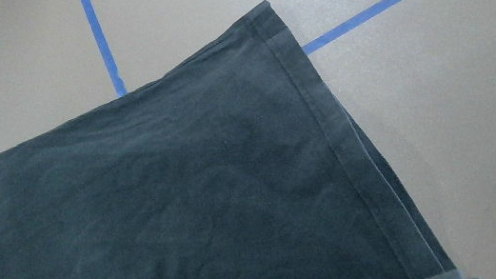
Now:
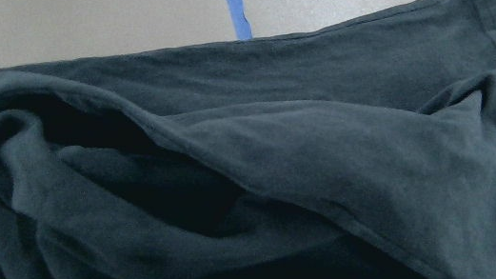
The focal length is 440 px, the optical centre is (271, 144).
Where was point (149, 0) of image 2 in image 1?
[61, 91]
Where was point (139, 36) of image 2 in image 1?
[58, 116]
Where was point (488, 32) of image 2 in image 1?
[266, 41]
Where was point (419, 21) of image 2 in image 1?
[222, 49]
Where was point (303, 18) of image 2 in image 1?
[153, 71]
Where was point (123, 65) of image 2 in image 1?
[49, 138]
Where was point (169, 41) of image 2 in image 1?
[76, 113]
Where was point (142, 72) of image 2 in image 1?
[61, 139]
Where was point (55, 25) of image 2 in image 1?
[9, 126]
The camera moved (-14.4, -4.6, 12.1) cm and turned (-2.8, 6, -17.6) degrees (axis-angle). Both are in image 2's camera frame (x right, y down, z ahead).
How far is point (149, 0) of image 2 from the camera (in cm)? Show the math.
Match in image 1: (61, 91)
Lens distortion: small
Corrected for the turn = (61, 91) rotated by (2.8, -6, 17.6) degrees = (31, -7)
Shift in x = 31 - 149 = -118 px
Pixels from centre = 31 - 271 = -240 px
Depth = (focal length × move right - pixels from centre × move ahead) / shift = (440 × (-14.4) - (-240) × 12.1) / (-118) = (-6336 - (-2904)) / (-118) = -3432 / (-118) = 29.1 cm
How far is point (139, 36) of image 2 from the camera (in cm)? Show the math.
Match in image 1: (58, 116)
Lens distortion: small
Corrected for the turn = (58, 116) rotated by (2.8, -6, 17.6) degrees = (20, 18)
Shift in x = 20 - 139 = -119 px
Pixels from centre = 20 - 271 = -251 px
Depth = (focal length × move right - pixels from centre × move ahead) / shift = (440 × (-14.4) - (-251) × 12.1) / (-119) = (-6336 - (-3037.1)) / (-119) = -3298.9 / (-119) = 27.7 cm
